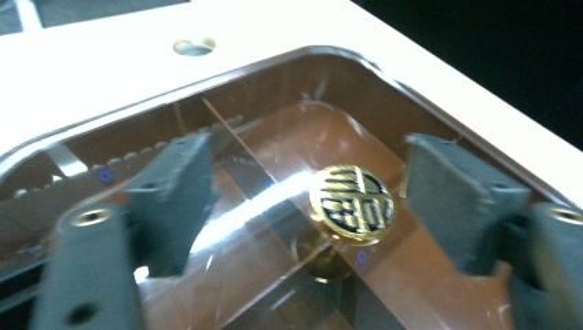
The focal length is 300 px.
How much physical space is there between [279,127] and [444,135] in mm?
127

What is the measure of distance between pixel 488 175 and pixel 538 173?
25.7cm

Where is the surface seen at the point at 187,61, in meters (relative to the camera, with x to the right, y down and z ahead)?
(-0.105, -0.105, 0.300)

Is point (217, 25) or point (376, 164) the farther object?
point (217, 25)

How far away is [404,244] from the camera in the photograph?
20.7 cm

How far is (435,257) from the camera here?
204 millimetres

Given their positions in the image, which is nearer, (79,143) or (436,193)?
(436,193)

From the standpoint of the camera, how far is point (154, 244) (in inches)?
3.10

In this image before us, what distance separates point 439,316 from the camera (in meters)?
0.179

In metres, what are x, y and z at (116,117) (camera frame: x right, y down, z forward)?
(-0.098, -0.027, 0.166)

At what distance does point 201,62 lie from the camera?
0.302 m

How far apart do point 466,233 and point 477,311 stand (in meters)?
0.144

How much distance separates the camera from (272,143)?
244mm

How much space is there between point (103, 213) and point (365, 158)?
204mm

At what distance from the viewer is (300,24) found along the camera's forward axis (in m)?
0.376

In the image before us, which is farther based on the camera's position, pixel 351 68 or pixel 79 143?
pixel 351 68

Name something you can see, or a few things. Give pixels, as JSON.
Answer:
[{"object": "round gold knob", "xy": [351, 204]}]

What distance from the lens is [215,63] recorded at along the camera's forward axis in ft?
0.997
